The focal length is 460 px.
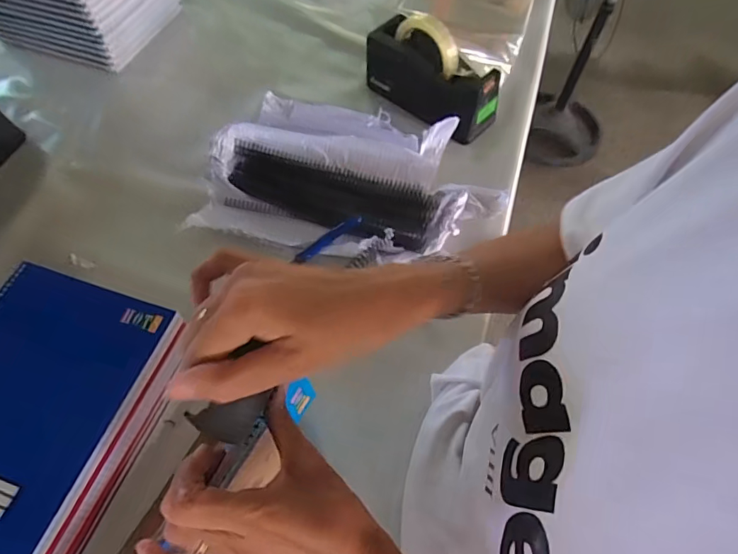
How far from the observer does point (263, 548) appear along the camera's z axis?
0.823ft

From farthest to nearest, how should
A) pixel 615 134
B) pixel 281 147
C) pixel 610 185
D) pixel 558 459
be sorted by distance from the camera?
pixel 615 134 > pixel 281 147 > pixel 610 185 > pixel 558 459

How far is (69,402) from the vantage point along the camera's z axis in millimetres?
452

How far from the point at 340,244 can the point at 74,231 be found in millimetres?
341

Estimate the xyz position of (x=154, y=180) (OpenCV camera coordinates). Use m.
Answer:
(-0.292, -0.131, 0.629)

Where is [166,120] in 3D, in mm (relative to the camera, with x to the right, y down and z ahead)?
(-324, -250, 738)

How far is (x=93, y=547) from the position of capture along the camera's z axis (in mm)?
423

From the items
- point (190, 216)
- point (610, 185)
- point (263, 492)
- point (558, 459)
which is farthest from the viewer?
point (190, 216)

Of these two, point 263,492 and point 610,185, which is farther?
point 610,185

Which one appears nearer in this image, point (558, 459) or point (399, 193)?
point (558, 459)

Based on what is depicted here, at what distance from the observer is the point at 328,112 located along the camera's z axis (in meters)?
0.658

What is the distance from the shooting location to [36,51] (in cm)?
74.4

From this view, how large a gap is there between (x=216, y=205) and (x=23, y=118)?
0.375 m

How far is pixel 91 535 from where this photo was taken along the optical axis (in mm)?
414

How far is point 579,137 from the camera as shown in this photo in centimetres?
160.3

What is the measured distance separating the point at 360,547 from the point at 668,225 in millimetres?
249

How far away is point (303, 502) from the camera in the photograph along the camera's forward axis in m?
0.268

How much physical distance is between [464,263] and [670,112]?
1748 millimetres

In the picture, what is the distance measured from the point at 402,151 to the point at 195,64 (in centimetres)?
39.0

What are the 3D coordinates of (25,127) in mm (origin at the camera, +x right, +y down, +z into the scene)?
(-515, -223, 694)

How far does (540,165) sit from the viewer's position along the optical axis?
5.237 feet

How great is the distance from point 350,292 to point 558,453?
13.4 cm

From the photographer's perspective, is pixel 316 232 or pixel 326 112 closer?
pixel 316 232
